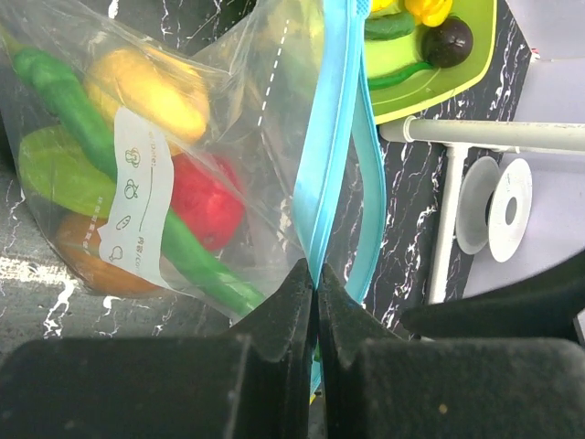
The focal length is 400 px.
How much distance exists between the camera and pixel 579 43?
76.3 cm

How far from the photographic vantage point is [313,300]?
12.8 cm

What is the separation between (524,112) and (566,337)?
2.633 feet

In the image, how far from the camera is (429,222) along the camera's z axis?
0.66m

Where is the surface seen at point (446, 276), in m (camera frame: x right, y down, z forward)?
(0.273, 0.101, 0.681)

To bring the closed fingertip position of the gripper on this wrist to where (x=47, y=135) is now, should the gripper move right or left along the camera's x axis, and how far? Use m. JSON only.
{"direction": "left", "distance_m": 0.166}

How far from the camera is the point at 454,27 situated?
51.3 cm

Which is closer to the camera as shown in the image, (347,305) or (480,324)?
(347,305)

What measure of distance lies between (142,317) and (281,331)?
0.32 m

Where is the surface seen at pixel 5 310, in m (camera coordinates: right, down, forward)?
(-0.207, 0.066, 0.296)

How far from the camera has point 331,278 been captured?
0.407 feet

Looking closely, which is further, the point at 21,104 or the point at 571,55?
the point at 571,55

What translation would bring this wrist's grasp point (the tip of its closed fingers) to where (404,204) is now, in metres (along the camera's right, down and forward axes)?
(0.166, -0.042, 0.454)

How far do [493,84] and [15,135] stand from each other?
753mm

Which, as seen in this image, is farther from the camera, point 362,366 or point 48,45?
point 48,45

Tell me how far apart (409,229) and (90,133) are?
48.9 cm

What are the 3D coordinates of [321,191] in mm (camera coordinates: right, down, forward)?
(10, -9, 133)

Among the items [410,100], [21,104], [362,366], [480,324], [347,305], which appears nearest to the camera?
[362,366]

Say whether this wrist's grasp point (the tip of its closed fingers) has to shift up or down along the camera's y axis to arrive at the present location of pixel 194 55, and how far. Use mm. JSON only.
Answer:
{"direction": "up", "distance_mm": 161}

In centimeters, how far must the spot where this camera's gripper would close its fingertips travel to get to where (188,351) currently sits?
11.7

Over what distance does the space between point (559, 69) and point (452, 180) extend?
0.45 meters

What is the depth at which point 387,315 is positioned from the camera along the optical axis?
0.62 metres

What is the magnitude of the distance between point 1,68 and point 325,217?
259mm

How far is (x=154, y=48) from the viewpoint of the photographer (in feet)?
1.06

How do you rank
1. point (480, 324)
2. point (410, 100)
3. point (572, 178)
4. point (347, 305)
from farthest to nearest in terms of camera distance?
point (572, 178)
point (410, 100)
point (480, 324)
point (347, 305)

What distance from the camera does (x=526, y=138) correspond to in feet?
1.29

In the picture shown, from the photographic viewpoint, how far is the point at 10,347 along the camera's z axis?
302 mm
